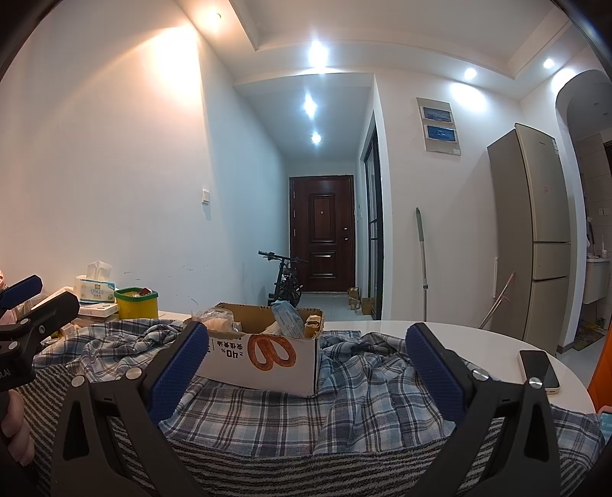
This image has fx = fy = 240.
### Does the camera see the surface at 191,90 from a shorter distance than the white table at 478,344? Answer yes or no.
no

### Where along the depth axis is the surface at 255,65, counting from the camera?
1.48 metres

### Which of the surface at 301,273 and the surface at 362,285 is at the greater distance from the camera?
the surface at 301,273

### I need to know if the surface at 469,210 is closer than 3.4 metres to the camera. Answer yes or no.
yes

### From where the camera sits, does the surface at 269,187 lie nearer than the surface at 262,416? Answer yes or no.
no

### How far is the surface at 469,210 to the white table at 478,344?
1.49 metres

